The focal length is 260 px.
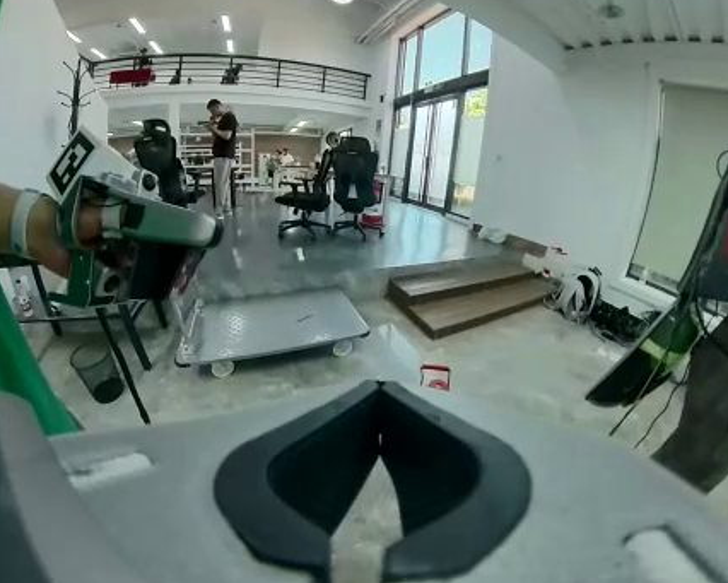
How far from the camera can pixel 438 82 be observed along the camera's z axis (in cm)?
404.5

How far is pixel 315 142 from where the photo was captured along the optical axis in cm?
665.2

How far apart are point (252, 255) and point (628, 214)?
12.012ft

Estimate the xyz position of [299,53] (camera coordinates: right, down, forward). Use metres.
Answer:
(-1.787, -5.858, 4.785)

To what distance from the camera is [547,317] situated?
2009mm

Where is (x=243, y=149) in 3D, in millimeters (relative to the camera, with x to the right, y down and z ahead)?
(-3130, -3459, 5615)

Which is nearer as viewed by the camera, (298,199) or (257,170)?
(298,199)

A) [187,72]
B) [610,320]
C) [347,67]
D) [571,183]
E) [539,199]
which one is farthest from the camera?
[347,67]

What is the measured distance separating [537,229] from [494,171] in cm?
110.8

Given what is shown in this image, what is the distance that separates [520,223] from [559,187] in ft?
2.350

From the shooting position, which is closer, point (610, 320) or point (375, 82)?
point (610, 320)

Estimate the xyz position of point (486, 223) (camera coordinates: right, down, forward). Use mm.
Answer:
(1846, -1001, 3522)

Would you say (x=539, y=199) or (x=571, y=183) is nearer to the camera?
(x=571, y=183)

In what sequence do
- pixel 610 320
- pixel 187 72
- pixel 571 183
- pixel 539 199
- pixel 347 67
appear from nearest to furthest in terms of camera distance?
1. pixel 610 320
2. pixel 571 183
3. pixel 539 199
4. pixel 187 72
5. pixel 347 67

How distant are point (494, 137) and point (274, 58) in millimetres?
5455

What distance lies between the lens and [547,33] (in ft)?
4.833

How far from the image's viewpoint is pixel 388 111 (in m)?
5.543

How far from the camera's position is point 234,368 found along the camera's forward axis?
1.351 meters

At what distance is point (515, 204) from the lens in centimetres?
298.9

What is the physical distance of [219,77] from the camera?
14.025 ft

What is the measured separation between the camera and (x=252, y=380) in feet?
4.273

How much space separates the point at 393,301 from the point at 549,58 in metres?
3.141

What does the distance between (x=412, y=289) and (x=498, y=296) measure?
0.838 m
